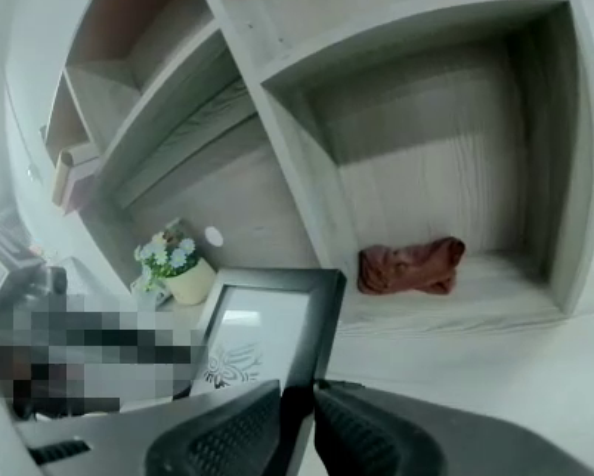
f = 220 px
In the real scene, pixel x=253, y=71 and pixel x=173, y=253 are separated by three hundred seventy-three millimetres, point to point.
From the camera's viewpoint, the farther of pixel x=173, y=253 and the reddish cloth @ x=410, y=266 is pixel x=173, y=253.
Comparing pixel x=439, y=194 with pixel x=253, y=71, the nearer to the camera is pixel x=253, y=71.
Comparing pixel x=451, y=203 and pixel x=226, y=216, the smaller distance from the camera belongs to pixel x=451, y=203.
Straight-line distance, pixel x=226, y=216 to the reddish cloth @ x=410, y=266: three hundred forty-nine millimetres.
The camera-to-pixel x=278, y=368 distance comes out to one hundred eighteen millimetres.
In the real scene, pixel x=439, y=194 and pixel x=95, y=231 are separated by seven hundred ninety millimetres, point to point.
